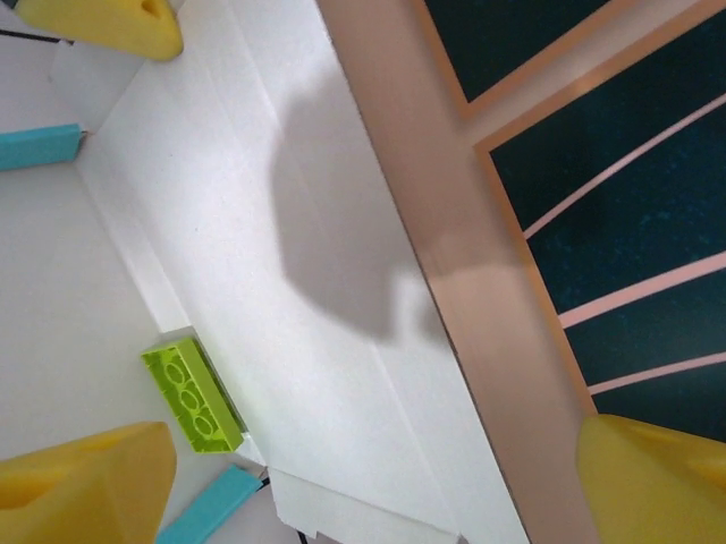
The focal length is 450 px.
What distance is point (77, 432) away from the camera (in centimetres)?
21.9

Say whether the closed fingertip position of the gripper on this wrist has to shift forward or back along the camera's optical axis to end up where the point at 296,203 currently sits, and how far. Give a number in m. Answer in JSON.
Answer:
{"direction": "forward", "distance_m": 0.031}

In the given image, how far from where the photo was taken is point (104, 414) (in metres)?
0.229

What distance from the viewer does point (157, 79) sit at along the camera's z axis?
0.496ft

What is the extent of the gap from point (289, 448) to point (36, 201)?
18.9 centimetres

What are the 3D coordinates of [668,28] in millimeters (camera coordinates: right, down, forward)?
(182, -148, 264)

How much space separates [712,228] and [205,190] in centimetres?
28.8

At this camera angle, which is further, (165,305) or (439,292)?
(439,292)

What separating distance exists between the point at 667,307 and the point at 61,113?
39.6cm

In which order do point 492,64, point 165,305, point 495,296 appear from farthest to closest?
point 495,296 → point 492,64 → point 165,305

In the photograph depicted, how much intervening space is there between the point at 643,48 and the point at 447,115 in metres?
0.143

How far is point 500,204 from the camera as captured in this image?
0.357 metres

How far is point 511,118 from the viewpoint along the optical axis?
33.8 centimetres

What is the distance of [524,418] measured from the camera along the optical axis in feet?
1.236

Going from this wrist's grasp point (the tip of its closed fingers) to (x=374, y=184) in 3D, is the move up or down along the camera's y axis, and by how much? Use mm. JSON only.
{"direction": "up", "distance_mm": 57}

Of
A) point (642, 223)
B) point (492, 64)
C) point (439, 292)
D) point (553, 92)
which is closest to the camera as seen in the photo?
point (642, 223)

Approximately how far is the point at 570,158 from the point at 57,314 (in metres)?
0.332

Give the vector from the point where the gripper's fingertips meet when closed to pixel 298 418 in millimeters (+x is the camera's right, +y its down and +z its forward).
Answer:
(-28, 23, 87)

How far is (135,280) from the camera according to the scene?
25.8cm

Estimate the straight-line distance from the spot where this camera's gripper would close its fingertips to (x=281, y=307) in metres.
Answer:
0.069

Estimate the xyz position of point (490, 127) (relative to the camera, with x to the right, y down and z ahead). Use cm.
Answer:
(10.0, -11.7, 35.0)

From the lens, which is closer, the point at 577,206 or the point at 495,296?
the point at 577,206

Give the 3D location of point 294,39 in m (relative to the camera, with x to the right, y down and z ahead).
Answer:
(-0.017, -0.058, 0.108)

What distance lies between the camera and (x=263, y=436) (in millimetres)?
216

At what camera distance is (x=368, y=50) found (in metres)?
0.417

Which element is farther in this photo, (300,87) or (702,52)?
(702,52)

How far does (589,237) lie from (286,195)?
263 mm
